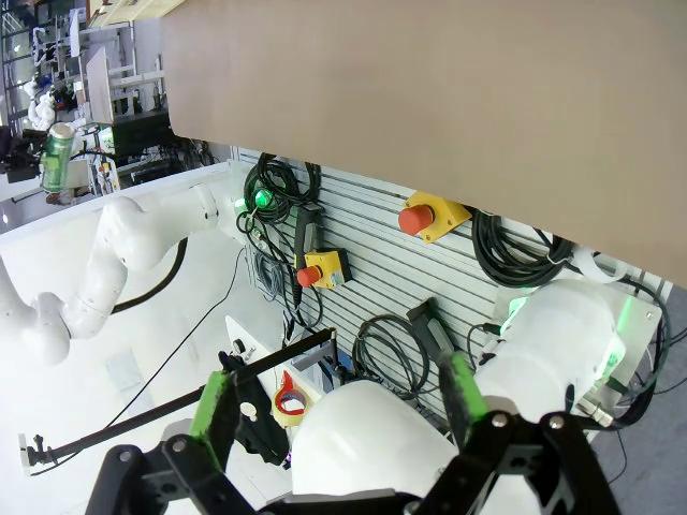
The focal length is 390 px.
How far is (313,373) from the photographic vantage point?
3.260 ft

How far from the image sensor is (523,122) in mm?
317

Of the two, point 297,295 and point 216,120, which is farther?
point 297,295

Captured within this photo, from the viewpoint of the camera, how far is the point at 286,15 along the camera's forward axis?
0.484 m

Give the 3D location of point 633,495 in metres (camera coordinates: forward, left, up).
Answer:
(1.189, -1.355, -1.063)

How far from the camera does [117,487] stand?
0.265 ft

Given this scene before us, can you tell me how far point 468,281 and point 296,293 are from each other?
486 millimetres

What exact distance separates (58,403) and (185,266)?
1.097 metres

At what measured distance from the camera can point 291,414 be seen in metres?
0.923

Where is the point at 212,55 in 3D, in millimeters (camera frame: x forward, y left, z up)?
(673, 261, 425)

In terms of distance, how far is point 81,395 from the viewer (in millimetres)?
1729

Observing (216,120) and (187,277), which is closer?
(216,120)

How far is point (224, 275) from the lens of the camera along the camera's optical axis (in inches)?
86.22

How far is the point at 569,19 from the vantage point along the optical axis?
9.46 inches

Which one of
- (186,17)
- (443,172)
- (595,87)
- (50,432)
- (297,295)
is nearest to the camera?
(595,87)

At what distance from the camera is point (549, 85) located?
283 mm

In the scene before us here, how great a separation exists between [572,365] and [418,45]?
38.3 centimetres

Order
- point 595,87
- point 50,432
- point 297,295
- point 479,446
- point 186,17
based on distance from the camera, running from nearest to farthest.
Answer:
point 479,446 → point 595,87 → point 186,17 → point 297,295 → point 50,432

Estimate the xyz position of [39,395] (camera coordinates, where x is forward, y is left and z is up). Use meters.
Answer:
(1.542, 1.620, -0.693)

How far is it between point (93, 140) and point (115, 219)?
246.9 centimetres

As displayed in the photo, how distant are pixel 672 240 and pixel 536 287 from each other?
24.6cm

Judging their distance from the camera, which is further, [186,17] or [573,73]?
[186,17]

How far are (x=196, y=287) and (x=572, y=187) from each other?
6.796 feet
